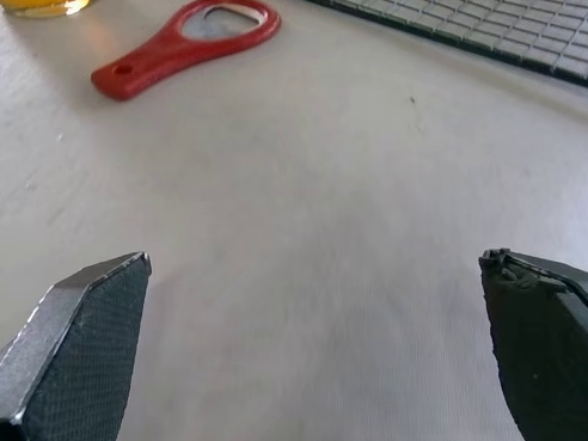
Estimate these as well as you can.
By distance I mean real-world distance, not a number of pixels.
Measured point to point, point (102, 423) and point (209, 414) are 3.5 cm apart.
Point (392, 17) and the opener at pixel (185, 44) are 9.7 cm apart.
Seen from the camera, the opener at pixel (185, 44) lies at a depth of 19.6 cm.
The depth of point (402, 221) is 14.4 cm.
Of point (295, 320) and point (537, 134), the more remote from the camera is point (537, 134).
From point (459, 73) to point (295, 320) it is 13.5 cm.
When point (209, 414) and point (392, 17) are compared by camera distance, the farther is point (392, 17).
